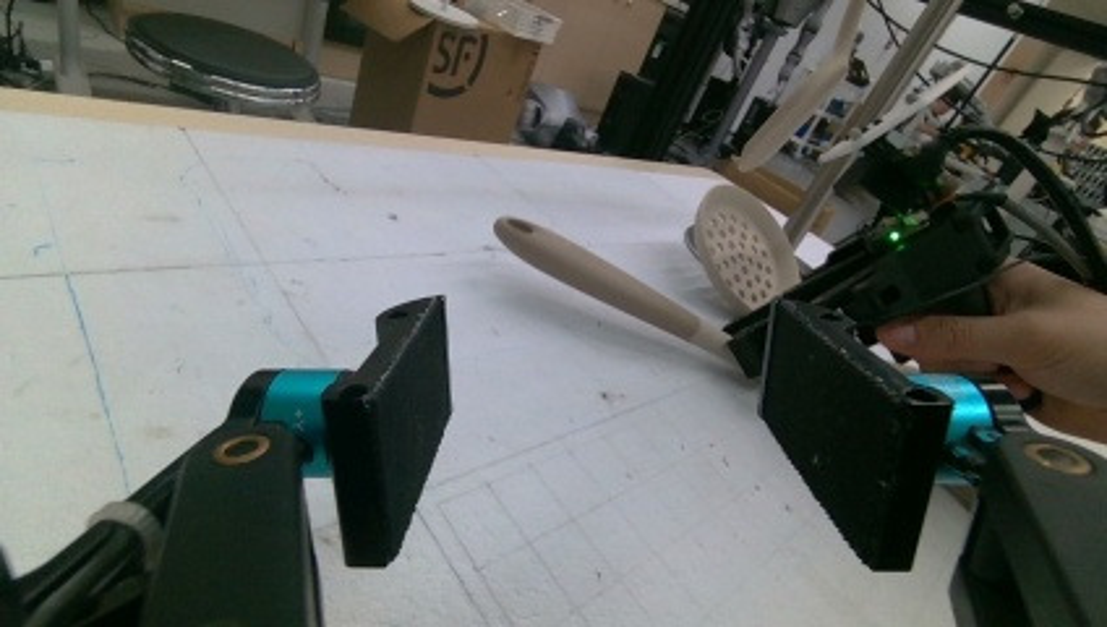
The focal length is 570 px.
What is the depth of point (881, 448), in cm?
6.9
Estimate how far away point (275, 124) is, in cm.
35.2
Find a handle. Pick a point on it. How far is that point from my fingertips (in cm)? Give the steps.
Where the fingertips would meet: at (602, 351), depth ≈ 11.4 cm
Handle: at (539, 246), depth ≈ 28.4 cm
Forward = object depth − fingertip depth = 28.4 − 11.4 = 17.0 cm
Right of the fingertips ≈ -1.7 cm
Down from the fingertips ≈ -4.1 cm
Total distance = √(forward² + right² + down²) = √(17.0² + (-1.7)² + (-4.1)²) = 17.6 cm
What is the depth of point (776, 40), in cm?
330.1
